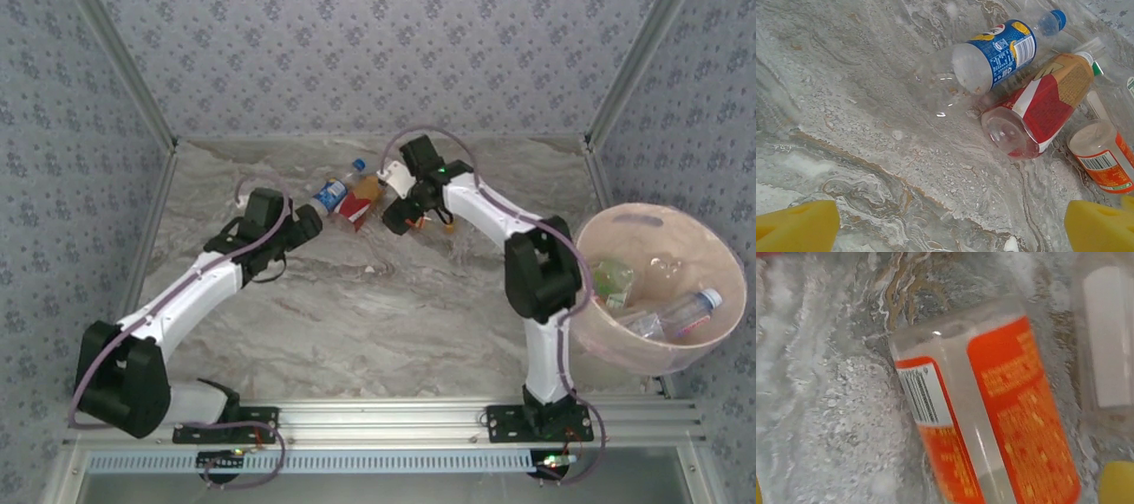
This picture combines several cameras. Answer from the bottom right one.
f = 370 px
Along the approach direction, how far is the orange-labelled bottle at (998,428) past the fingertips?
Roughly 3.4 centimeters ahead of the tips.
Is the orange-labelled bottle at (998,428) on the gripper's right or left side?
Pretty sure it's right.
